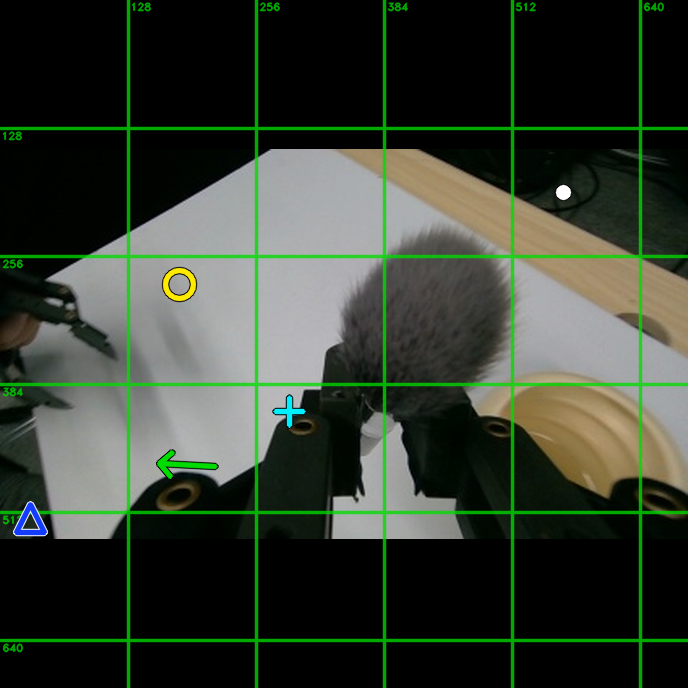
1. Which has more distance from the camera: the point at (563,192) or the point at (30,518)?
Between the point at (563,192) and the point at (30,518), the one that lies farther from the camera is the point at (563,192).
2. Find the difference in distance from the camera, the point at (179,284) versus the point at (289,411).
The range offset of the point at (179,284) beyond the point at (289,411) is 0.123 m.
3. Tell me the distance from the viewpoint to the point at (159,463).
The range from the camera to the point at (159,463) is 0.322 m.
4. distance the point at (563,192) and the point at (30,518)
The straight-line distance between the point at (563,192) and the point at (30,518) is 1.659 m.
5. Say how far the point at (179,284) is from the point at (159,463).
Between the point at (179,284) and the point at (159,463), the distance is 0.225 m.
